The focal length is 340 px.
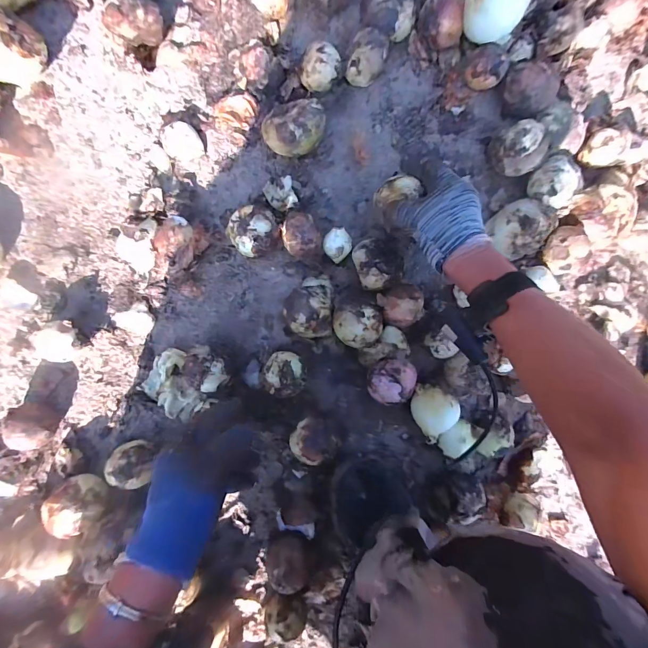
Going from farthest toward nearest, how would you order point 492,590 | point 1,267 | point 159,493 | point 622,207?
point 622,207 > point 1,267 > point 159,493 > point 492,590

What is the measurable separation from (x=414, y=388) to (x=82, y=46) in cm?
59.5

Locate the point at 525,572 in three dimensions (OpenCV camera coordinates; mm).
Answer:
(93, 115, 156)

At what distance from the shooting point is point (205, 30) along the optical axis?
434 millimetres

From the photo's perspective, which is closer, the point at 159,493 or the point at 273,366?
the point at 159,493

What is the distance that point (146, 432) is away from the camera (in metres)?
0.44

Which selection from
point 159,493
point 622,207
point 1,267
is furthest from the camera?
point 622,207

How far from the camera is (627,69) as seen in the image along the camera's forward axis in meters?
0.51

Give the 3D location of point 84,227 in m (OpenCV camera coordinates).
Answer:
(-0.298, -0.120, 0.421)

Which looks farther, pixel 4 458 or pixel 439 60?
pixel 439 60

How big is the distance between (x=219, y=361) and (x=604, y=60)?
710mm

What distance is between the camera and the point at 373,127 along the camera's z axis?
46.8 cm

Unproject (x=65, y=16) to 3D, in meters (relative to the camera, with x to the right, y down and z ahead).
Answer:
(-0.312, -0.371, 0.407)

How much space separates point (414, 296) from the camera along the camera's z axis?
43.5 centimetres

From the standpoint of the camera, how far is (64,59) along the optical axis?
40.9 centimetres

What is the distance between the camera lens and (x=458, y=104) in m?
0.47

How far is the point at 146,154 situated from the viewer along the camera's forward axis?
16.96 inches

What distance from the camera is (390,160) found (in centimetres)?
47.2

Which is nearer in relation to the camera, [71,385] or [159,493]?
[159,493]

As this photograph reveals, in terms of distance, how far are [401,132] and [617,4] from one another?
0.33 m

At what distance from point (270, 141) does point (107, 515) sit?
49.2cm

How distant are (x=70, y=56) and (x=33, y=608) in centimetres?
68.0

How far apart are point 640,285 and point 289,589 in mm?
654
